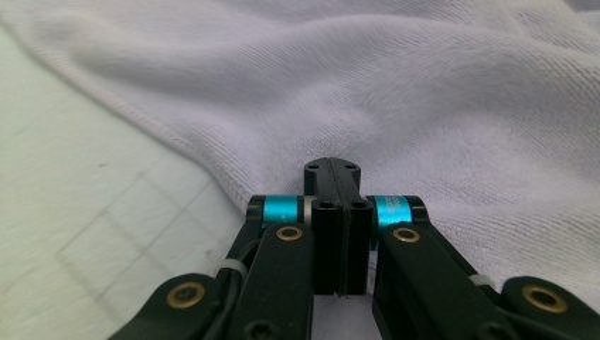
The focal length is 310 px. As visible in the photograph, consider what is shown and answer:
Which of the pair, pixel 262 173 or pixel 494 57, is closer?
pixel 262 173

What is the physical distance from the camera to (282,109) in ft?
0.43

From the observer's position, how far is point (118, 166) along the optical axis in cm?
12.6

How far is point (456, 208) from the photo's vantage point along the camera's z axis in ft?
0.34

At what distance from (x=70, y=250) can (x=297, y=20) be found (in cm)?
14.6

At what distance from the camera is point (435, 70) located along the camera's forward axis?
135 mm

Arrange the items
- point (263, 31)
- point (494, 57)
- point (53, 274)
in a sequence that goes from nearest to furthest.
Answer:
point (53, 274) < point (494, 57) < point (263, 31)

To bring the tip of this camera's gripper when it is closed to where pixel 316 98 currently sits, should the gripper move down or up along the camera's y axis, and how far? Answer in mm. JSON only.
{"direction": "up", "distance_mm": 39}

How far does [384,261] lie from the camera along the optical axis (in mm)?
73

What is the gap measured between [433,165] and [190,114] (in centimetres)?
10.6

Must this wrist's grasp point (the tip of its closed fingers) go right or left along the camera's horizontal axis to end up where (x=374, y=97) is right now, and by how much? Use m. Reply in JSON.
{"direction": "right", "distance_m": 0.022}

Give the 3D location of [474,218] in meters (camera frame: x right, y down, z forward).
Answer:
(0.058, 0.016, 0.101)

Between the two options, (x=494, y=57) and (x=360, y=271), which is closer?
(x=360, y=271)

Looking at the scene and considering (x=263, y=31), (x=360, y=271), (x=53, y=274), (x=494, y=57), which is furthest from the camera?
(x=263, y=31)

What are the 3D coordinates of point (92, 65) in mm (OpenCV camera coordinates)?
(-100, -50, 147)

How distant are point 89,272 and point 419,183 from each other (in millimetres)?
123

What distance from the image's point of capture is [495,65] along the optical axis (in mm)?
132

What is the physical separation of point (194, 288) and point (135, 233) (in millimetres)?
68

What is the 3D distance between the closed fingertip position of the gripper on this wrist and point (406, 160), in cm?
3.6

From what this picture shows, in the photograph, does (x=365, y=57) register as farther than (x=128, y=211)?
Yes

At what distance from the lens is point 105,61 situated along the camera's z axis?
149 millimetres

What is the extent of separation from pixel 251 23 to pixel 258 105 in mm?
58

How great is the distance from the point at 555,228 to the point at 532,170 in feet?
0.10

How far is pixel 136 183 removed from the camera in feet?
0.40

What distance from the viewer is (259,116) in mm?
130

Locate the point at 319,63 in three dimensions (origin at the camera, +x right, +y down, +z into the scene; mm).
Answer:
(9, -50, 144)

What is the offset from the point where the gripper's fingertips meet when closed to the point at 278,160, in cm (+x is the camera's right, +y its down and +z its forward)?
(-1.8, -1.1, 0.2)
